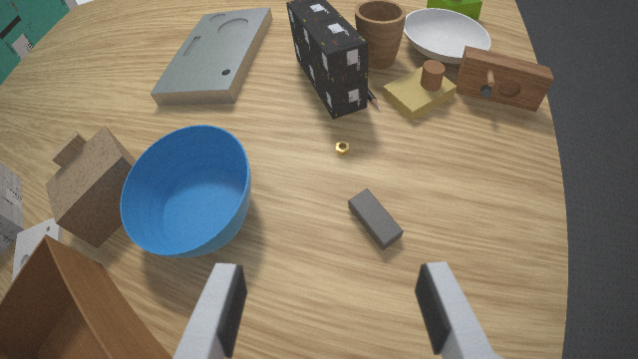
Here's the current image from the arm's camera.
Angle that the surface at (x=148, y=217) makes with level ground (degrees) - 68°
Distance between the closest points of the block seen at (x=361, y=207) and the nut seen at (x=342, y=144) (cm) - 5 centimeters
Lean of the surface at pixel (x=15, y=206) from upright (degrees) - 0°
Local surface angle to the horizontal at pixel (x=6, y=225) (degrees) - 90°
